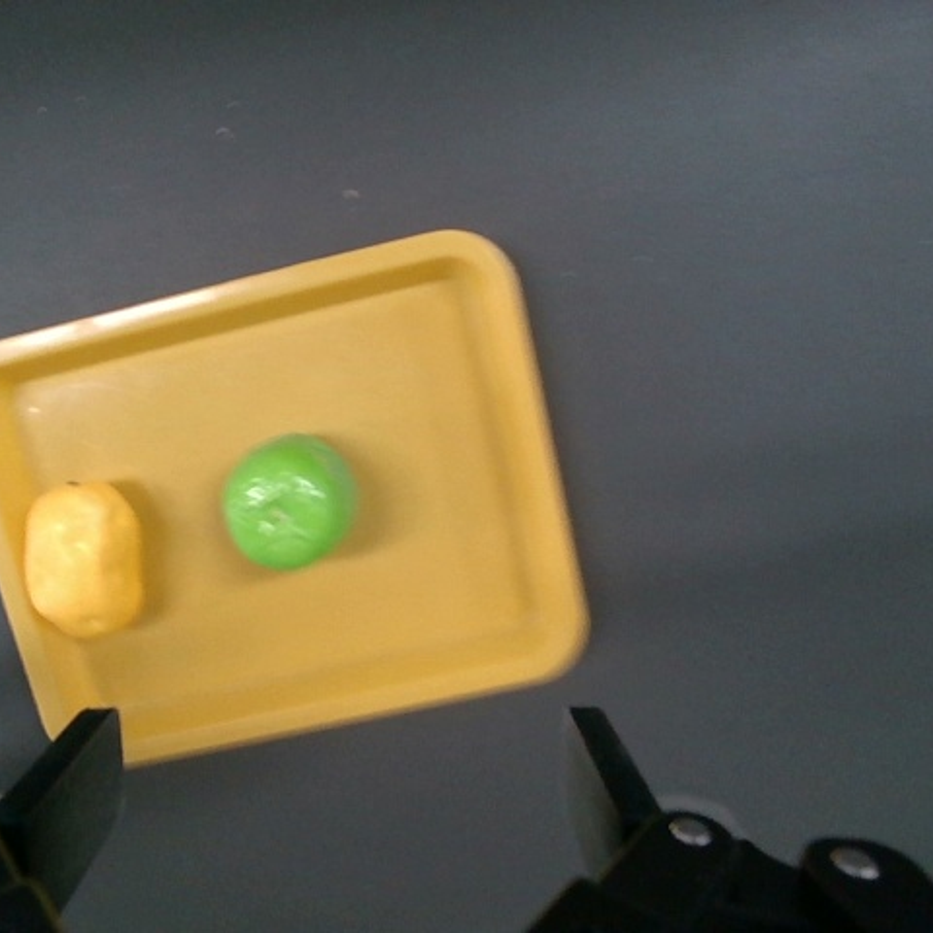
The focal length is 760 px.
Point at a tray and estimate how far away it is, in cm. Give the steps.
Pixel: (387, 350)
Endpoints: (216, 287), (319, 726)
Apparent size = √((319 − 216)² + (726 − 287)²) = 451 px
True size ≈ 26.4 cm
Depth = focal length × true size ÷ apparent size = 760 × 26.4 ÷ 451 = 44.5 cm
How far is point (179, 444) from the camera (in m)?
0.453
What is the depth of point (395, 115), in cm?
42.7
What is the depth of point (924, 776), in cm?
47.8
